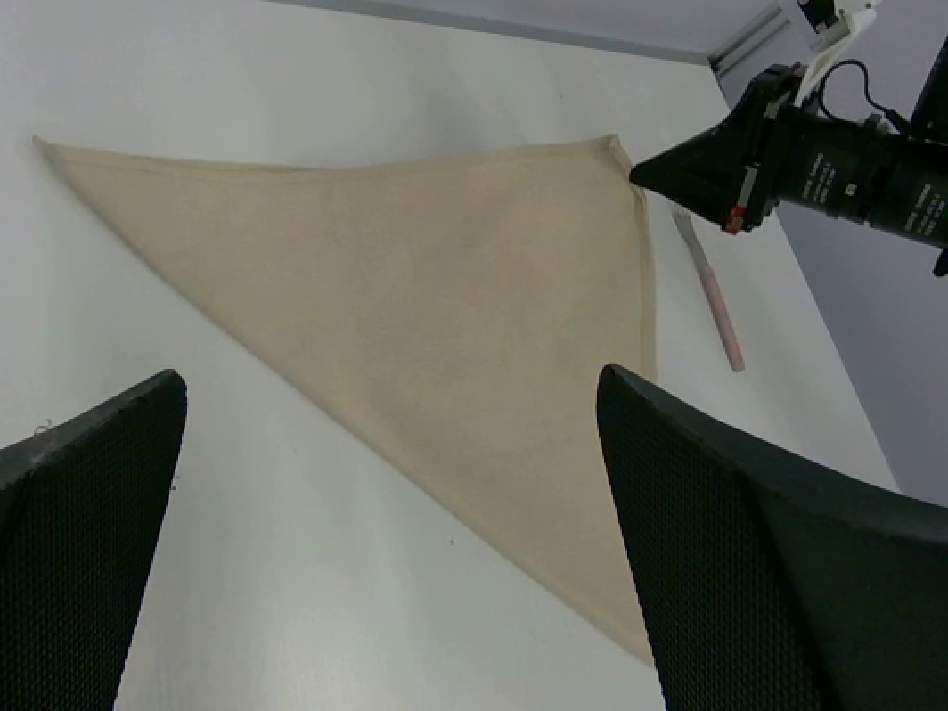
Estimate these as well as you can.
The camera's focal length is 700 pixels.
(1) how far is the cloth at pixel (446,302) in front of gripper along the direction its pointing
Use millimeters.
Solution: Approximately 288 millimeters
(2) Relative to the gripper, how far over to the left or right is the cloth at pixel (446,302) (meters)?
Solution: Right 0.049 meters
